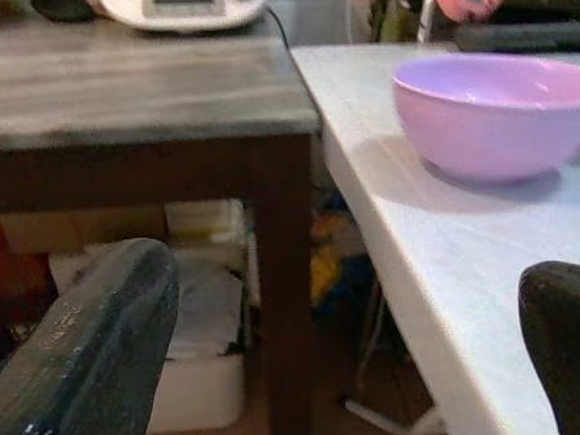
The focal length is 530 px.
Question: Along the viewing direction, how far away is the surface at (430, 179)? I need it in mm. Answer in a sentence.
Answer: The surface at (430, 179) lies at roughly 360 mm from the camera.

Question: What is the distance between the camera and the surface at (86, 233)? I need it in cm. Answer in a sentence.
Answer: The camera sees the surface at (86, 233) at a depth of 106.2 cm.

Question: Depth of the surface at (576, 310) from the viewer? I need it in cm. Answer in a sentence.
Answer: The z-distance from the camera to the surface at (576, 310) is 8.1 cm.

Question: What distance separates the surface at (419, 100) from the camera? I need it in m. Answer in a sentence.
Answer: The camera is separated from the surface at (419, 100) by 0.320 m.

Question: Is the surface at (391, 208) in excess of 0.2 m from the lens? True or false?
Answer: true

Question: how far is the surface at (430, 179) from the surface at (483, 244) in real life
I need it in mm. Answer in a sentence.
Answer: The vector from the surface at (483, 244) to the surface at (430, 179) has a length of 87 mm.

